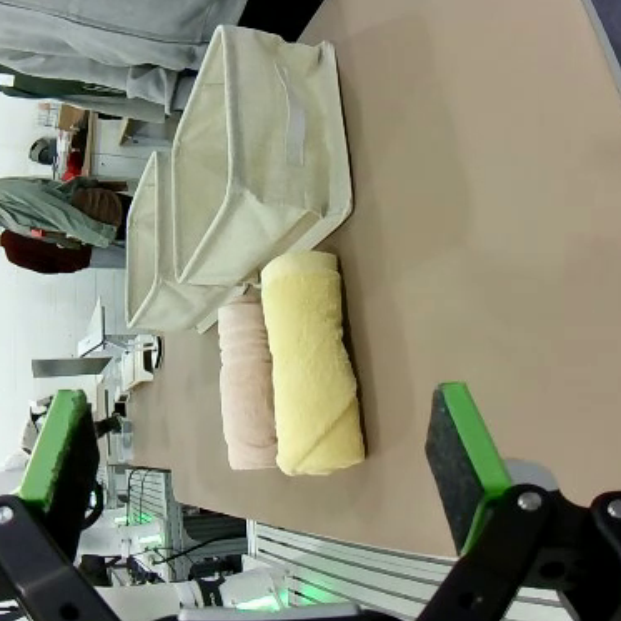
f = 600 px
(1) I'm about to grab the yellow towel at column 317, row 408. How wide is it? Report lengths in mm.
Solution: My estimate is 72 mm.
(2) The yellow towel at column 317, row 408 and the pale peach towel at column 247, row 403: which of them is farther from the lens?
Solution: Looks like the pale peach towel.
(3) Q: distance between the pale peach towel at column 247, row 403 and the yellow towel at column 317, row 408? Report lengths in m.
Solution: Somewhere around 0.175 m.
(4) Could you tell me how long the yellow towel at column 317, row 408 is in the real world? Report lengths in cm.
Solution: I'd guess 20.9 cm.
